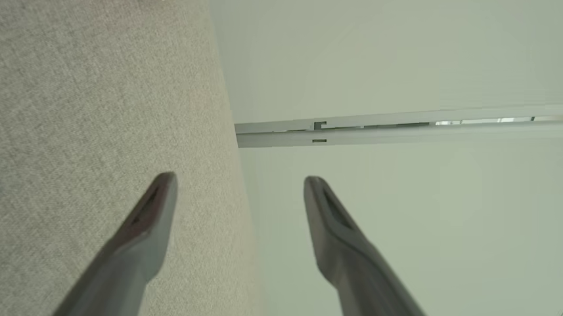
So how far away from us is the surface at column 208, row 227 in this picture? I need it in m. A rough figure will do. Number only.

0.27

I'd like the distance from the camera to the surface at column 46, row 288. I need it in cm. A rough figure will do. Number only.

11

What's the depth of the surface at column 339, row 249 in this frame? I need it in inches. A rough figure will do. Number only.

3

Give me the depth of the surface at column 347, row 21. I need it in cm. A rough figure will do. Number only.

65

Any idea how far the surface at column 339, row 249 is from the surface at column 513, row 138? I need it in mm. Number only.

840

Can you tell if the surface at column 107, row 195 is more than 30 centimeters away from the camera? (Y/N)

N

